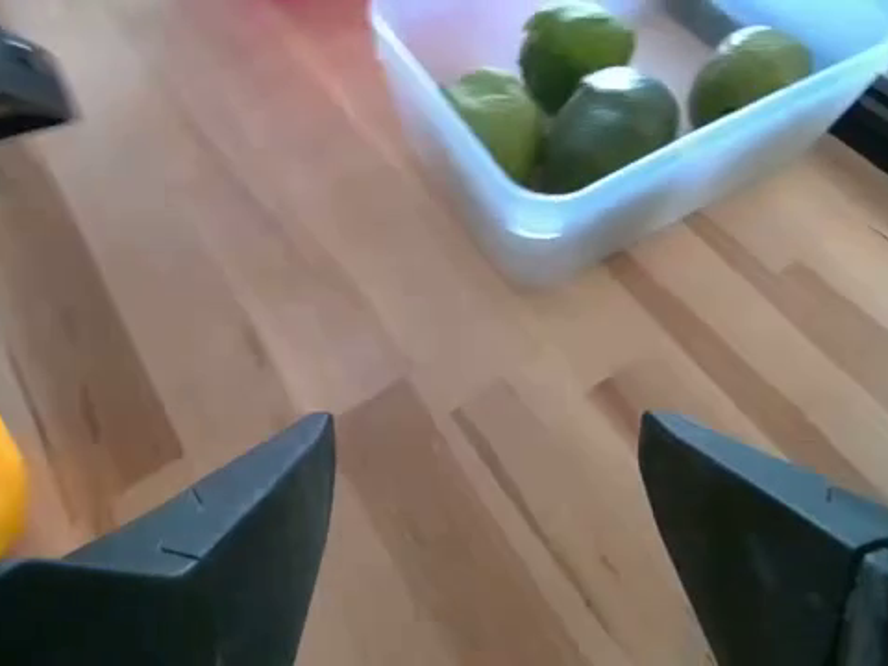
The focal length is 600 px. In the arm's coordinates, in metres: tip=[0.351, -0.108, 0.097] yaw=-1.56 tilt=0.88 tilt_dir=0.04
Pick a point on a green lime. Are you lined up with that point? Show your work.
Green lime: pixel (761, 61)
Where the gripper would land if it went straight down: (484, 546)
Offset right in the picture ≈ 0.120 m
Offset up in the picture ≈ 0.184 m
Picture right, in the arm's axes = (cos(yaw), sin(yaw)) = (cos(-1.56), sin(-1.56)) = (0.011, -1.000)
Picture up, in the arm's axes = (-sin(yaw), cos(yaw)) = (1.000, 0.011)
Move = offset right × picture right + offset up × picture up = 0.120 × (0.011, -1.000) + 0.184 × (1.000, 0.011) = (0.185, -0.118) m
Target = tip + move = (0.351, -0.108) + (0.185, -0.118) = (0.536, -0.226) m
Length of the move = √(0.185² + (-0.118)²) = 0.219 m
Lined up (within 0.02 m)? 0.219 ≥ 0.02, so no
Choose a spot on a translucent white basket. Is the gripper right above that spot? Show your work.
Translucent white basket: pixel (548, 234)
Where the gripper would land if it went straight down: (484, 546)
Offset right in the picture ≈ 0.023 m
Offset up in the picture ≈ 0.090 m
Picture right, in the arm's axes = (cos(yaw), sin(yaw)) = (cos(-1.56), sin(-1.56)) = (0.011, -1.000)
Picture up, in the arm's axes = (-sin(yaw), cos(yaw)) = (1.000, 0.011)
Move = offset right × picture right + offset up × picture up = 0.023 × (0.011, -1.000) + 0.090 × (1.000, 0.011) = (0.090, -0.022) m
Target = tip + move = (0.351, -0.108) + (0.090, -0.022) = (0.441, -0.130) m
Length of the move = √(0.090² + (-0.022)²) = 0.093 m
Lined up (within 0.02 m)? 0.093 ≥ 0.02, so no
